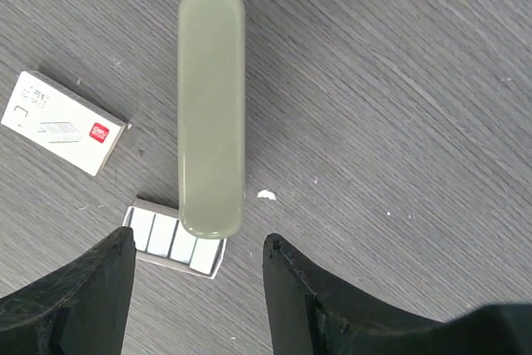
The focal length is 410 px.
Input: What's the real length of the small white box, longest dimension? (in centimetres)
Output: 5.6 cm
Input: Estimate the small white box's real width, not how big it looks in the image. (in centimetres)
Output: 3.2 cm
Input: From this vantage point, how far off is the staples? (in centimetres)
Output: 23.1 cm
Input: How far do you reckon the bench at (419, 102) is from the stapler at (211, 112)? (in centimetres)
Output: 11.1 cm
Input: distance the staples at (173, 240) and the small white box at (64, 135)
(in centimetres)
Output: 8.1 cm
